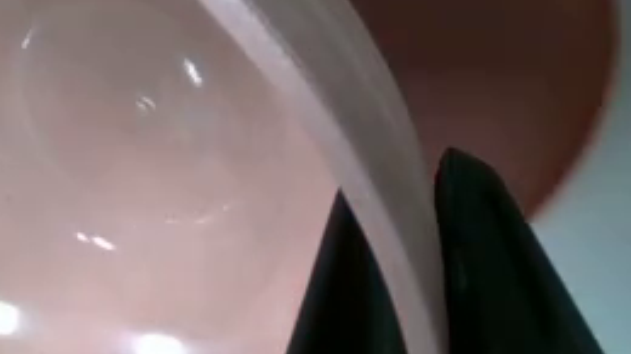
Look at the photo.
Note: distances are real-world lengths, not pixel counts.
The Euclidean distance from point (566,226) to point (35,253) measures 121 mm.
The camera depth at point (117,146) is 153 mm.
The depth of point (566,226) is 190 mm.
